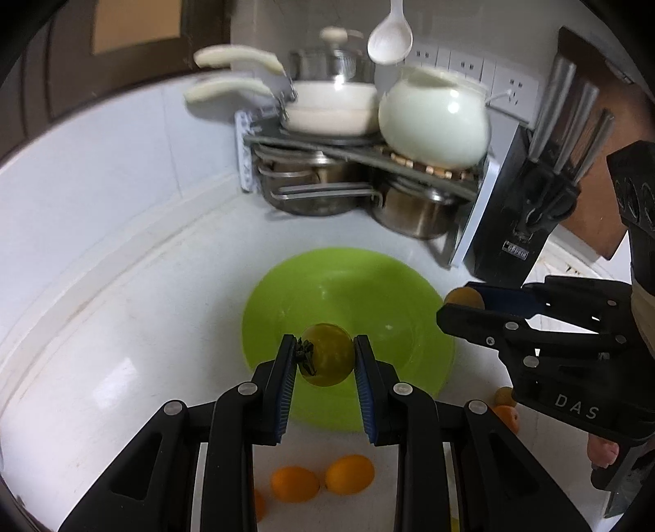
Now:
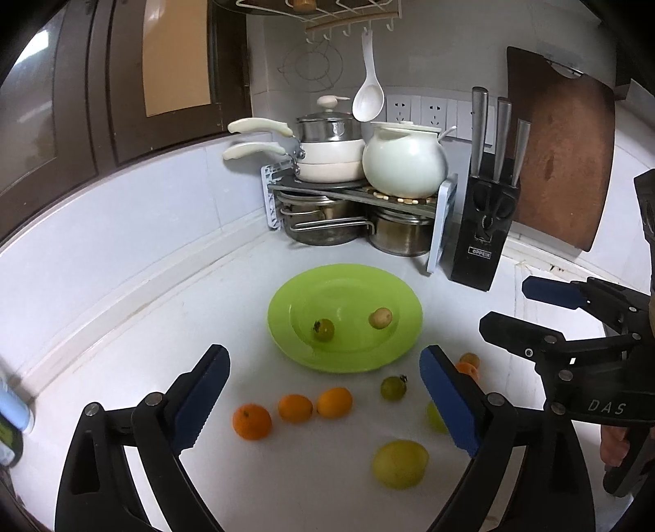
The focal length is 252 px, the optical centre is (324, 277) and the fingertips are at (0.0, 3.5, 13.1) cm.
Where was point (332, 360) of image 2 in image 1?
[342, 409]
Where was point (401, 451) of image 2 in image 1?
out of view
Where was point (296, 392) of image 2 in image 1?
[295, 463]
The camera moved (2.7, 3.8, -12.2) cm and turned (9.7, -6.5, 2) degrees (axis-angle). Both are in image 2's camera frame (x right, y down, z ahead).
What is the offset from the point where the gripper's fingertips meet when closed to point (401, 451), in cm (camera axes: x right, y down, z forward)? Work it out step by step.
In image 1: out of view, so can't triangulate
Depth ≈ 16.4 cm
Right of the camera ≈ 6.3 cm
Down from the camera ≈ 14.3 cm
Offset = (right, down, depth) - fingertips = (6.3, 14.3, 16.4) - (0.0, 3.5, 13.1) = (6.3, 10.8, 3.3) cm
Is that point where the fingertips would close? no
